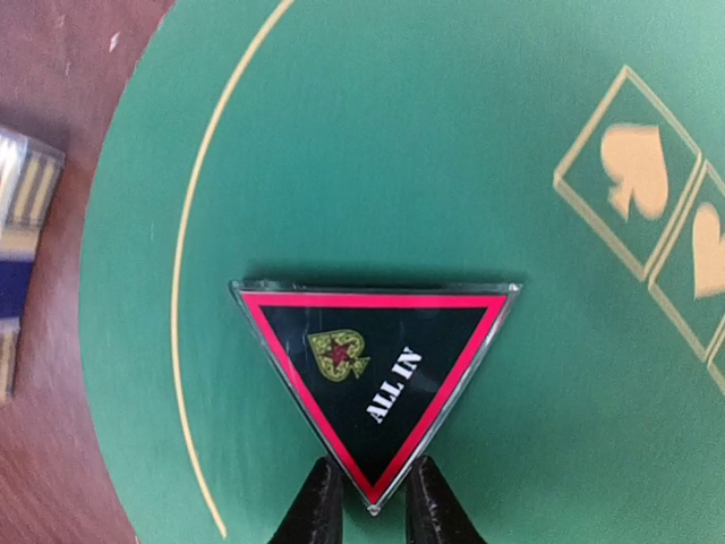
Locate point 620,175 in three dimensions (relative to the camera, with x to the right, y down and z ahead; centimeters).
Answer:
(7.6, -2.8, 9.6)

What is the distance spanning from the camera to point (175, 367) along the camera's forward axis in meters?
0.094

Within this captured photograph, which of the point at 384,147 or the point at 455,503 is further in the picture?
the point at 384,147

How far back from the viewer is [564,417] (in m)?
0.096

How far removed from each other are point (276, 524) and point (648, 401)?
0.400ft

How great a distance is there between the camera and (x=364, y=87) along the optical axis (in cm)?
9.5

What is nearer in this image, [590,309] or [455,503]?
[455,503]

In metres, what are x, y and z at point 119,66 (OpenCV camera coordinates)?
(-0.082, -0.067, 0.096)

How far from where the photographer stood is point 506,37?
0.095 metres

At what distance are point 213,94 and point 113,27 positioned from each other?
0.192 feet

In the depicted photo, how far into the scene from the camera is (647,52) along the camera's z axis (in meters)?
0.096

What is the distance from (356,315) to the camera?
0.087 m

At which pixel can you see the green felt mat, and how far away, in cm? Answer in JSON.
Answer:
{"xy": [453, 136], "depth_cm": 9.5}

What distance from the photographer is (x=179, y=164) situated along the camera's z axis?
0.094 m

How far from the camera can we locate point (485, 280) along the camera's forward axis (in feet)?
0.312

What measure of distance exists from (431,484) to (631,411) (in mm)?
72

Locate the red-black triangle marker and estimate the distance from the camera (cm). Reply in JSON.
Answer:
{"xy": [375, 363], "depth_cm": 8.7}

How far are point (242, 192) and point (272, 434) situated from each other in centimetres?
6.4

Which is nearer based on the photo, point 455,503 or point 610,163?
point 455,503
